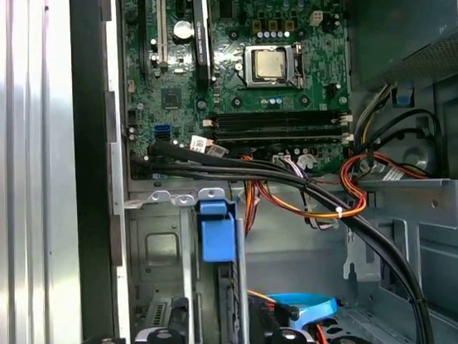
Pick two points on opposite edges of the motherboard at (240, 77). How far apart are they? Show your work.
Real span ~ 24.4 cm
Edge pixels: (126, 77), (347, 77)
Span in pixels = 347 - 126 = 221 px
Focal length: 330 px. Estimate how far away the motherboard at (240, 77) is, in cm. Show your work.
Depth = focal length * real span / span in pixels = 330 * 24.4 / 221 = 36.4 cm
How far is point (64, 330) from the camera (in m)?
0.362
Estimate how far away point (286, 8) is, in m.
0.359
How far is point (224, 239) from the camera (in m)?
0.213
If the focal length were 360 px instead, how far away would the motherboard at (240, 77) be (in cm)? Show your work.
Depth = focal length * real span / span in pixels = 360 * 24.4 / 221 = 39.7 cm
